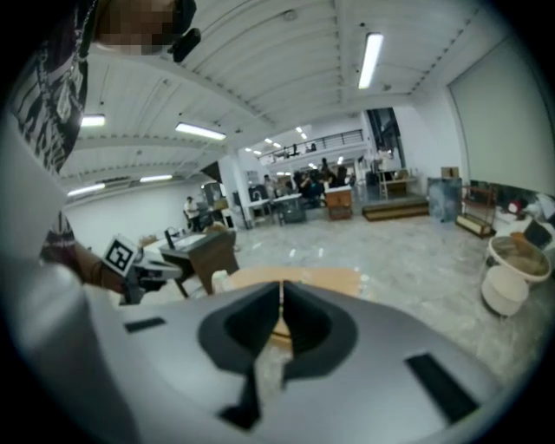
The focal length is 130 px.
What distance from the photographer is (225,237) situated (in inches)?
49.03

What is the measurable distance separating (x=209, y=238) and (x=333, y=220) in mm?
2847

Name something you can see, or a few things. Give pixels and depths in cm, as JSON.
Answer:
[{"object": "table", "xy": [321, 278], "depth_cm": 75.4}]

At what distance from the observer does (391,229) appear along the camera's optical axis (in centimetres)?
192.4

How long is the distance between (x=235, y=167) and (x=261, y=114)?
1.993m

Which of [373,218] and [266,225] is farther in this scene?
[266,225]

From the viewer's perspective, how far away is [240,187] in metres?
4.090

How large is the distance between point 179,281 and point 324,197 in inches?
137.09

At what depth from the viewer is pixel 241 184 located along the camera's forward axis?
4.052 meters

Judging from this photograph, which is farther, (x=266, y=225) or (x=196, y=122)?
(x=266, y=225)

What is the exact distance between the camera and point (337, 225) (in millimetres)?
2812

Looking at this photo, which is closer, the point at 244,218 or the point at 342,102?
the point at 342,102

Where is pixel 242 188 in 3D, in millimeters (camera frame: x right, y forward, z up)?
(-1291, 4089, 973)

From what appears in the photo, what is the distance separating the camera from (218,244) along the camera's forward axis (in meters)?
1.159

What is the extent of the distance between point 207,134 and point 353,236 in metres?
3.501

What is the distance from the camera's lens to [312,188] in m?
3.726

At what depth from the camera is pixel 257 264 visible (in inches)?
77.17

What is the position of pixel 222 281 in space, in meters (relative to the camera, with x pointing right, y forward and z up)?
(-0.336, 0.656, -0.358)
